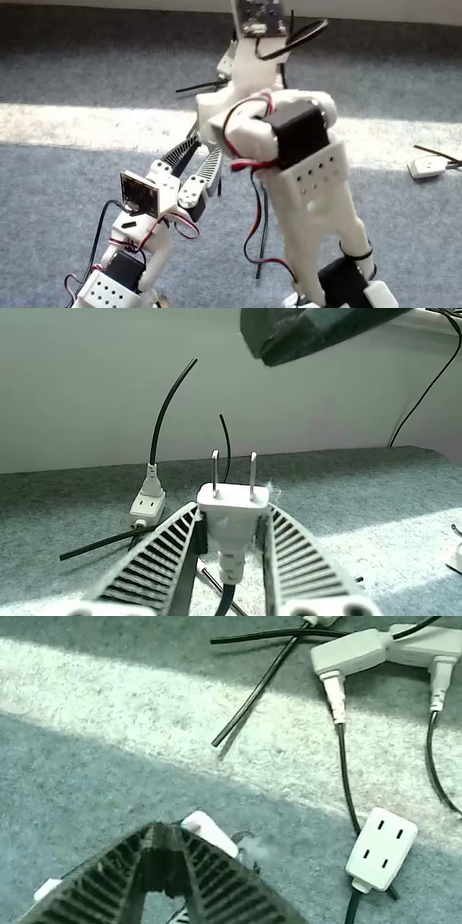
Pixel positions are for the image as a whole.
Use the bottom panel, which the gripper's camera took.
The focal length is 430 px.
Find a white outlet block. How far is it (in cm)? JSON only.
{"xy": [379, 849], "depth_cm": 28.4}
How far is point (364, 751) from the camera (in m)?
0.31
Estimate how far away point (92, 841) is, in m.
0.34
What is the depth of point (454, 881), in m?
0.28
